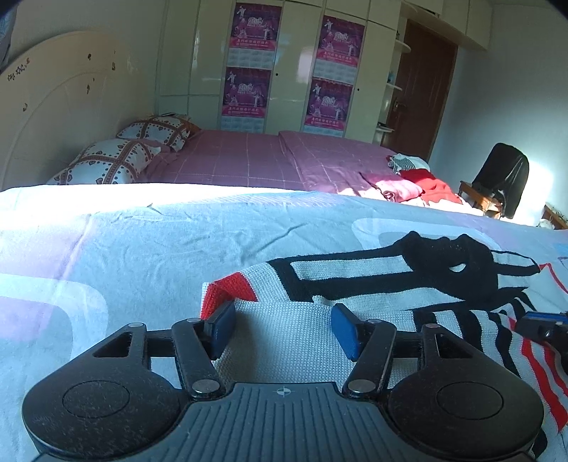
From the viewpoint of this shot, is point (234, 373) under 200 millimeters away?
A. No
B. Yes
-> B. Yes
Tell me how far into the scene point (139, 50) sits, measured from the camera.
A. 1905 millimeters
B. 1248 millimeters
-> B. 1248 millimeters
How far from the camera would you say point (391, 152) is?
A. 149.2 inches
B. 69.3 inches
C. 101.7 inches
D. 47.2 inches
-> B. 69.3 inches
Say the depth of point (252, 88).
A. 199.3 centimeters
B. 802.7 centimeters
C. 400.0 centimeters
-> A. 199.3 centimeters
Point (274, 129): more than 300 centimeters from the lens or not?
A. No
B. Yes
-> A. No
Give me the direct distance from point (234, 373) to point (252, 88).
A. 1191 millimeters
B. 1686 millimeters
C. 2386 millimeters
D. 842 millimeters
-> C. 2386 millimeters
